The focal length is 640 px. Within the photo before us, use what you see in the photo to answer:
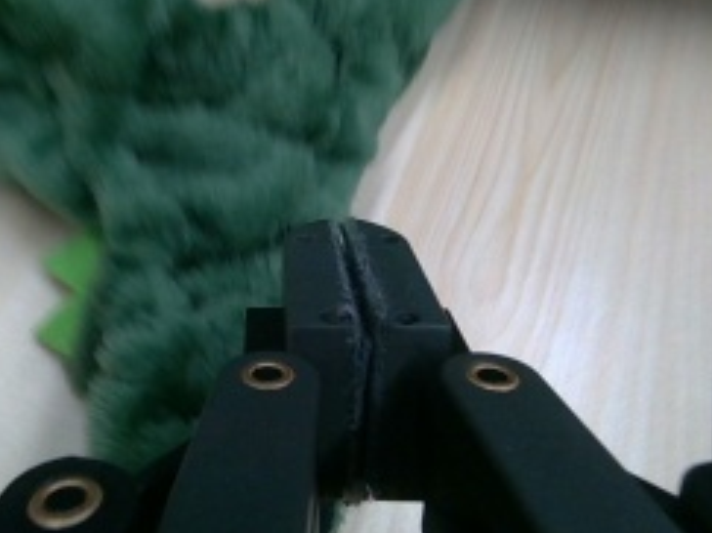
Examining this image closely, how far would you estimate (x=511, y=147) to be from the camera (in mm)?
225

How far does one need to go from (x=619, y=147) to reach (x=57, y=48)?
0.190 m

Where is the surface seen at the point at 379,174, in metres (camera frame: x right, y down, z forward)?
(0.007, -0.030, 0.206)

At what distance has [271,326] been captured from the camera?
0.093 metres

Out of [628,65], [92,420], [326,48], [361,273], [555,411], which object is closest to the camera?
[555,411]

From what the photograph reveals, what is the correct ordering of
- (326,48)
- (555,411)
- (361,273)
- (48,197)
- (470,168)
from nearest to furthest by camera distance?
1. (555,411)
2. (361,273)
3. (48,197)
4. (326,48)
5. (470,168)

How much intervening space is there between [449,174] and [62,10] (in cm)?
12.6

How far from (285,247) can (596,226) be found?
13.9cm

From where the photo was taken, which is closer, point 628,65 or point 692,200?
point 692,200

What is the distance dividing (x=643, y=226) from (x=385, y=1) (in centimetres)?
11.2

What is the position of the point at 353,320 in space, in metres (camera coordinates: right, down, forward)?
(-0.001, 0.007, 0.086)

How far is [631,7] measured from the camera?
0.281m

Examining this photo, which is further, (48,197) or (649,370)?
(649,370)

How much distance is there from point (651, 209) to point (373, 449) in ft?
0.579

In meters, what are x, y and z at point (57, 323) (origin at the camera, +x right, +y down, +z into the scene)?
(-0.076, 0.015, 0.156)

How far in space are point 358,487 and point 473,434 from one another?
25mm

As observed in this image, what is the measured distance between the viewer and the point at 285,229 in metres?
0.165

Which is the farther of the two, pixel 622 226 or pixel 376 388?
pixel 622 226

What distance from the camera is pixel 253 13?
0.593 feet

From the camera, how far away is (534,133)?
0.230 meters

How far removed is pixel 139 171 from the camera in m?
0.158

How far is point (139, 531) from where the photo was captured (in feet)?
0.184

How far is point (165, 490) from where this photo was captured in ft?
0.205
